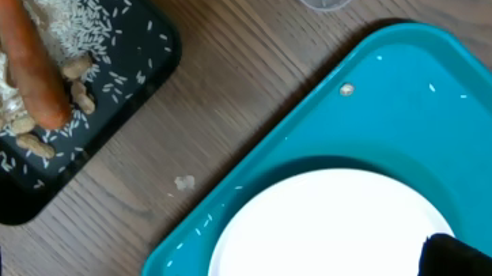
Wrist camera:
Is the gap between the fingertips and the teal tray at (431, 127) smaller than 600 mm? Answer yes or no.
Answer: Yes.
